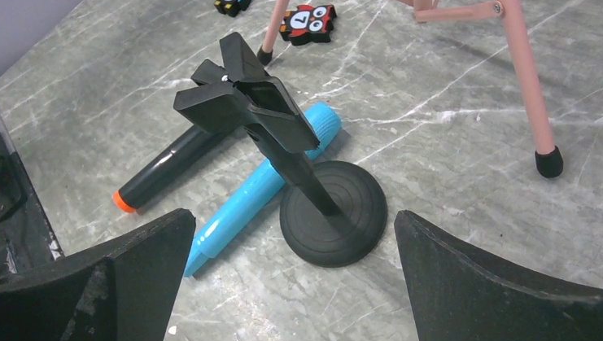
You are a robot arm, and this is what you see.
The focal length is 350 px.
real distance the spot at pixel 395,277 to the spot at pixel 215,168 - 24.7 cm
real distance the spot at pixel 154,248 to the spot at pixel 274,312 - 25.5 cm
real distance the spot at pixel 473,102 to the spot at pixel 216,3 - 40.4 cm
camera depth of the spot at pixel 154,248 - 11.5 cm
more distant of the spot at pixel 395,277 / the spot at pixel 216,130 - The spot at pixel 395,277
